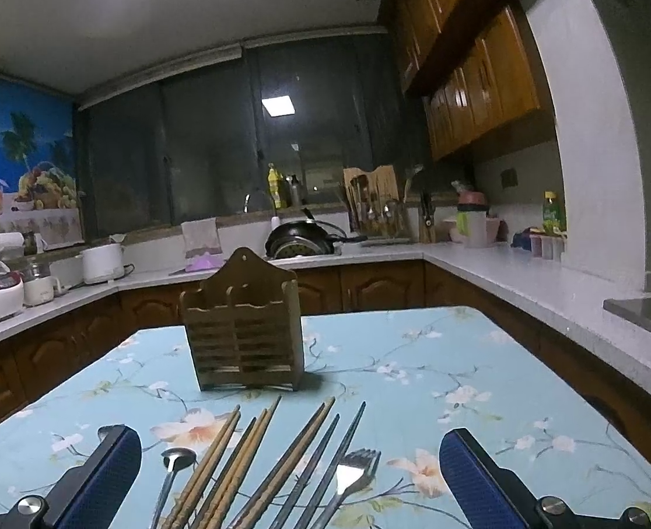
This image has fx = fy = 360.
> I'd like the distance from the camera to the fork seen at column 328, row 514. Report lengths in mm. A rough figure will do.
That's 205 millimetres.
> From this vantage point, how far off is the wooden utensil holder seen at column 243, row 328? Report lengths in mm. A rough figure will do.
Approximately 411 millimetres.
> How far does the camera sit from the spoon seen at column 158, row 514? Report lengths in mm. A rough figure will do.
Approximately 199 millimetres.
> The spot at column 415, row 414 is how far from the camera? Report lengths in mm. A rough figure will do.
Its depth is about 331 millimetres.
> Is it the spot at column 214, row 500 or the spot at column 578, row 209 that's farther from the camera?
The spot at column 578, row 209 is the farther one.
> What's the range from the camera to the spot at column 314, row 46? Report lengths in mm. A rough figure will do.
It's 1942 millimetres away.
> More than 180 millimetres between the camera and the spot at column 131, row 437?
No.
